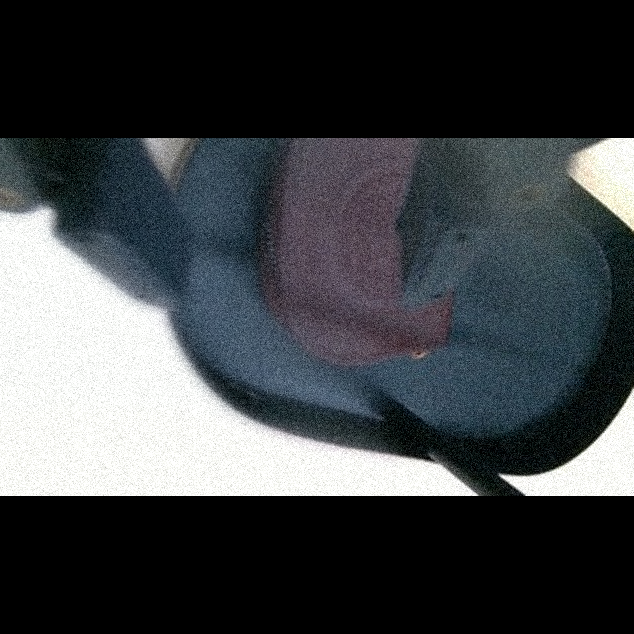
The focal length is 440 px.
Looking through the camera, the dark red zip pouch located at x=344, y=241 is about 16.4 cm away.
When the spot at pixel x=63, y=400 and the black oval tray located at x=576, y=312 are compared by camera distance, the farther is the black oval tray located at x=576, y=312.
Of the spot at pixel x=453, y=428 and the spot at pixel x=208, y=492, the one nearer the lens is the spot at pixel x=208, y=492.
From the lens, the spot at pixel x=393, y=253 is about 17.3 cm away.
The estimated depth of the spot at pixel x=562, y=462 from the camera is 26.3 cm.
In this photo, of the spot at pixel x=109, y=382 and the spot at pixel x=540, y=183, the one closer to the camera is the spot at pixel x=540, y=183.
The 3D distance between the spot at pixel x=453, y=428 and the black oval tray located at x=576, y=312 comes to 11.1 cm.
